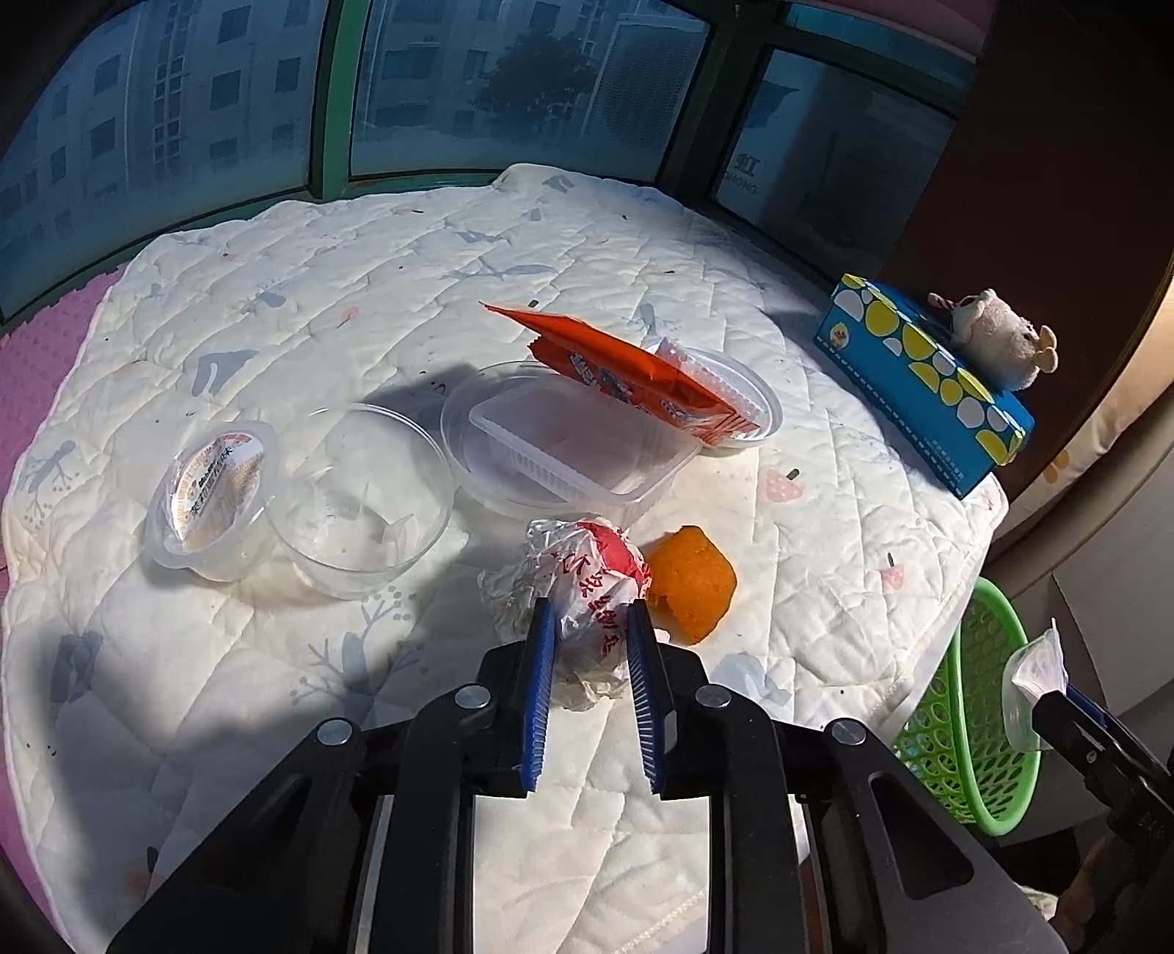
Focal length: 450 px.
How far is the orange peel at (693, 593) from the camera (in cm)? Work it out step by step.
Physical size ≈ 4.4 cm
Endpoints: (659, 538), (715, 629)
Size in the image = √((715 − 659)² + (629 − 538)²) = 107 px
Distance from the camera = focal length × physical size / size in the image = 450 × 4.4 / 107 = 18.5 cm
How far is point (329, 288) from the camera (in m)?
0.281
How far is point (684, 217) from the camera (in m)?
0.572
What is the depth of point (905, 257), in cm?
37.7
